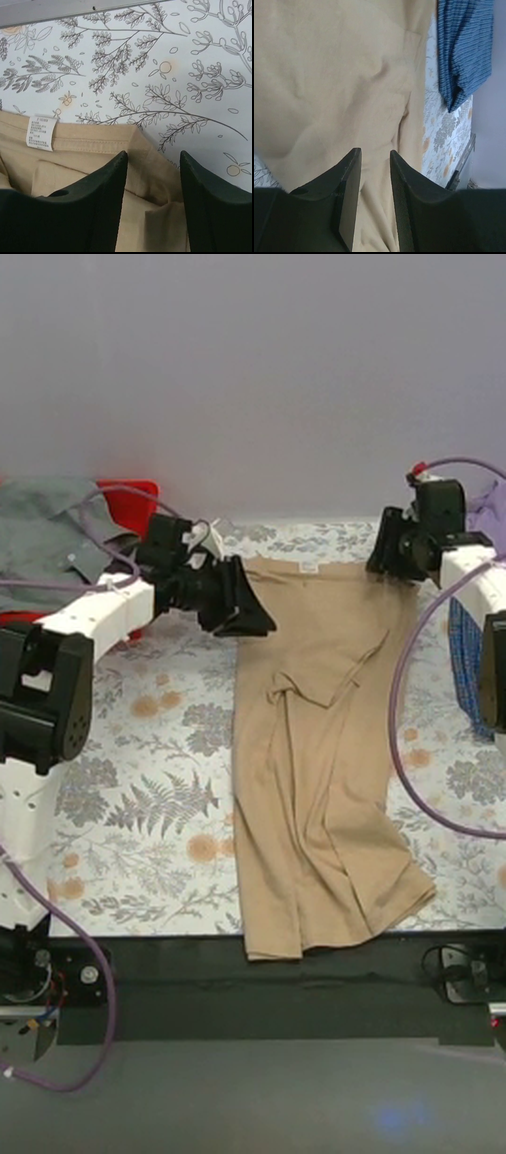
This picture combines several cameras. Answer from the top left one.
- From the camera, how far is the collar label near [42, 133]? Use cm. Roughly is fine. Answer in JSON.
- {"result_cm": 19}
- Find the left/right offset of the shirt near [82, 158] relative to the tips of the gripper. Use cm. Roughly is fine. Answer in JSON. Use signs: + is right.
- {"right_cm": -6}
- Q: lateral offset of the collar label near [42, 133] from the end effector's fingertips. Use cm. Roughly is fine. Answer in JSON. Positive means right.
- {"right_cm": -10}
